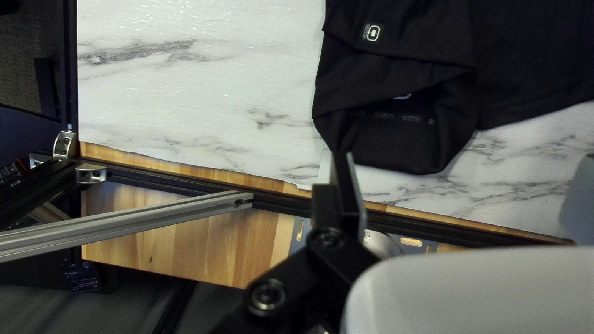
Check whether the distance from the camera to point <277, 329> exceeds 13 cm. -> no
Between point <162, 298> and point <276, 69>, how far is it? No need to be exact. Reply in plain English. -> distance from point <276, 69> to point <162, 298> is roughly 72 cm
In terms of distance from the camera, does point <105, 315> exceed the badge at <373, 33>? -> yes
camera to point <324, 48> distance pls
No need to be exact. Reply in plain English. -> The z-distance from the camera to point <324, 48> is 43 cm.
